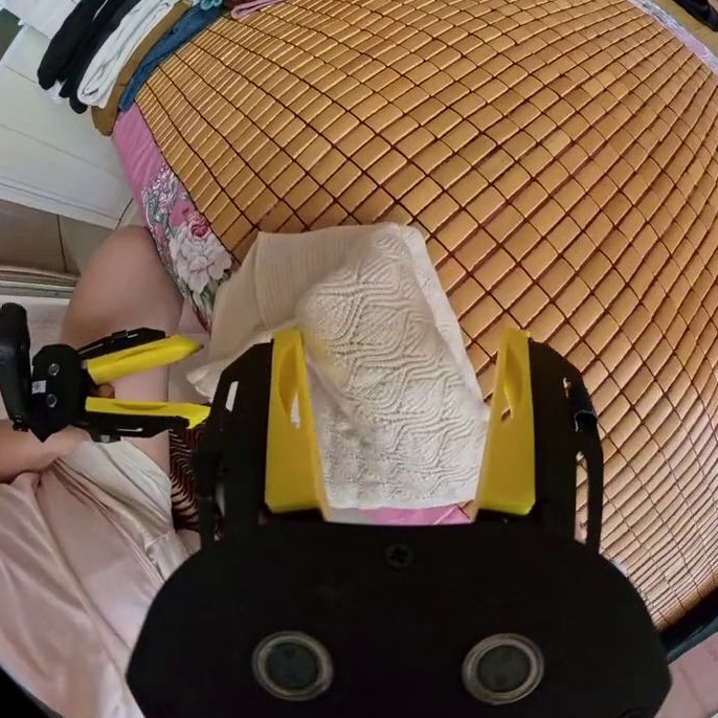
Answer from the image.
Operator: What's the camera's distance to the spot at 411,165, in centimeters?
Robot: Approx. 22.5cm.
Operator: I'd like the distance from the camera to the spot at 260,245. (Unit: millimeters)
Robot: Approx. 247mm.
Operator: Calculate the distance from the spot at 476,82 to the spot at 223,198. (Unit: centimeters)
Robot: Approx. 30.8cm.
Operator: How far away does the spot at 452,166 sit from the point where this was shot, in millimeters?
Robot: Approx. 217mm.
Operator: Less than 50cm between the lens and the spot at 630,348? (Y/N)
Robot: Y.
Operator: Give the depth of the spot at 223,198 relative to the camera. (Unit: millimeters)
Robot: Approx. 283mm.
